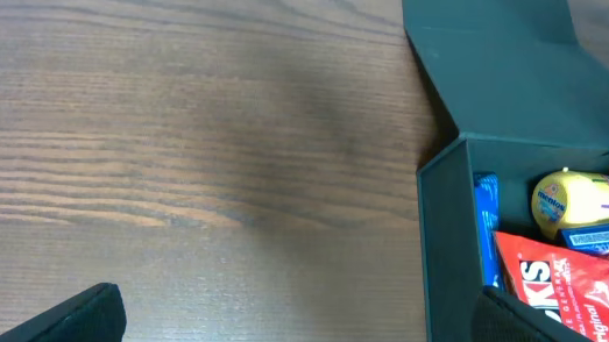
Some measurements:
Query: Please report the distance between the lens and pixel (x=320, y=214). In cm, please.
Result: The depth is 32.7 cm.
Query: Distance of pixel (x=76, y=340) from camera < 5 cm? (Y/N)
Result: N
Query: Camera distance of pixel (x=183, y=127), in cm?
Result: Its depth is about 33.7 cm.
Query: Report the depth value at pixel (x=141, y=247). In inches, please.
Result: Approximately 11.8 in.
